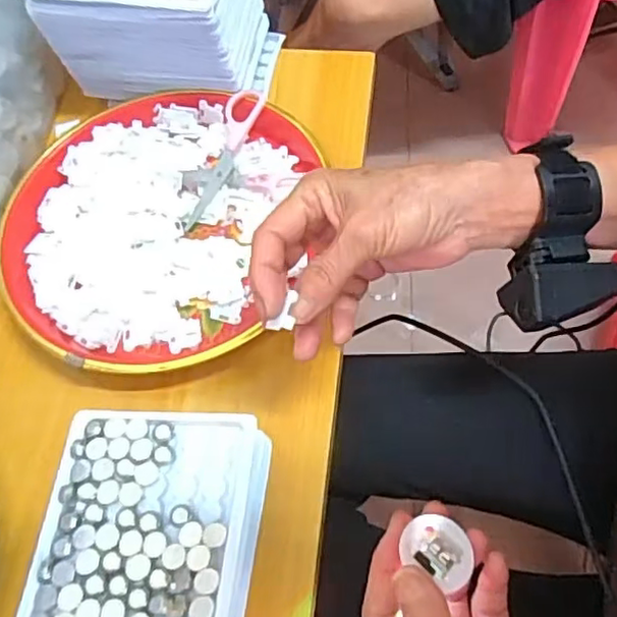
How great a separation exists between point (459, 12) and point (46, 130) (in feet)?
1.641

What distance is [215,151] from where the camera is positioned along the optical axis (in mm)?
486

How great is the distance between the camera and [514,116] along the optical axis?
1.025 meters

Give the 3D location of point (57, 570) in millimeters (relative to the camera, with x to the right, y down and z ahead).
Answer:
(-114, 121, 335)

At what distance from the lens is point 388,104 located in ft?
3.611

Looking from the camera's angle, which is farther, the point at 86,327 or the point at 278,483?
the point at 86,327

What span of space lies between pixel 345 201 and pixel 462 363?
177 mm

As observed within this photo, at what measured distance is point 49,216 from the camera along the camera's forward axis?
1.549 ft

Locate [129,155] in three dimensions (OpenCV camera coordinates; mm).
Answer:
(-126, -115, 482)

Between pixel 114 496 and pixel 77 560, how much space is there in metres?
0.031

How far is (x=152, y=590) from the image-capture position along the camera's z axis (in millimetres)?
323

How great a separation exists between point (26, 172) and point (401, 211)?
0.306 meters

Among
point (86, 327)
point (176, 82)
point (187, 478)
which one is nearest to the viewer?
point (187, 478)

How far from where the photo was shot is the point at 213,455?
352 millimetres

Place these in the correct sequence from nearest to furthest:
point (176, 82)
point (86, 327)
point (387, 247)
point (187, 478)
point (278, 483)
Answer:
1. point (387, 247)
2. point (187, 478)
3. point (278, 483)
4. point (86, 327)
5. point (176, 82)

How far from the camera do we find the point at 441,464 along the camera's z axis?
42.3 cm

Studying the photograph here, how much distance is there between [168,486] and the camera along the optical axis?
34.8cm

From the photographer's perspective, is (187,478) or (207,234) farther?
(207,234)

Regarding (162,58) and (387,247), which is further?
(162,58)

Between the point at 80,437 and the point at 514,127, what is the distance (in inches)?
35.65

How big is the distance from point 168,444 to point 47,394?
124mm

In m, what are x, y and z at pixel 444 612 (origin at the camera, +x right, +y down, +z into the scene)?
(0.056, 0.119, 0.255)

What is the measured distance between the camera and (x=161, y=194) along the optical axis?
1.540 feet
